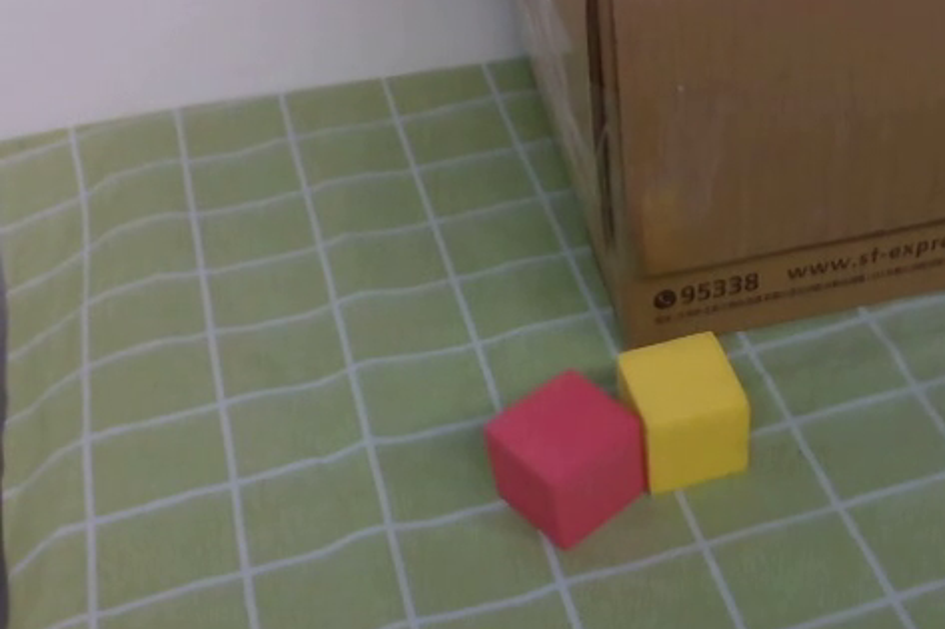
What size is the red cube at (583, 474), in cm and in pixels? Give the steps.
Physical span ≈ 4.9 cm
Edge pixels: (525, 400), (615, 515)
Apparent span = sqrt((615 - 525)^2 + (515 - 400)^2) = 146 px
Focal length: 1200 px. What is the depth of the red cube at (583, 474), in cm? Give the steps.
Distance = focal length * physical span / apparent span = 1200 * 4.9 / 146 = 40.3 cm
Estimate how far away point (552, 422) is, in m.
0.391
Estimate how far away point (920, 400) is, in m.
0.442
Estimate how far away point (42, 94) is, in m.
0.571
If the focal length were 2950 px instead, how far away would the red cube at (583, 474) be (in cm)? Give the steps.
Distance = focal length * physical span / apparent span = 2950 * 4.9 / 146 = 99.0 cm
